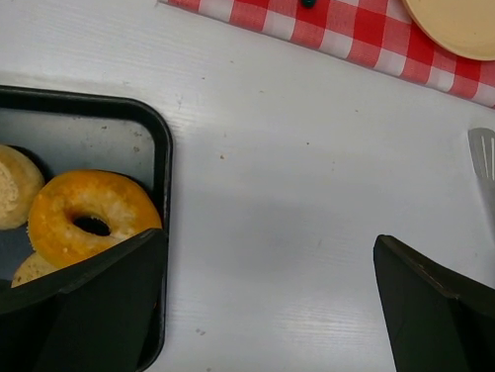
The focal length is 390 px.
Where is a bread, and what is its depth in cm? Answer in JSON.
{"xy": [5, 182], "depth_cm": 28.0}
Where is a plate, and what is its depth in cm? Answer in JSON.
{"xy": [484, 7], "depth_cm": 38.2}
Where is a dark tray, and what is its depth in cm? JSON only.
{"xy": [64, 131], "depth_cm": 31.9}
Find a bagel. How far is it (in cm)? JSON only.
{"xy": [107, 197], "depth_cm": 29.8}
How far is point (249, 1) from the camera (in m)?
0.33
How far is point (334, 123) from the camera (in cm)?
37.1
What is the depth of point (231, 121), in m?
0.35
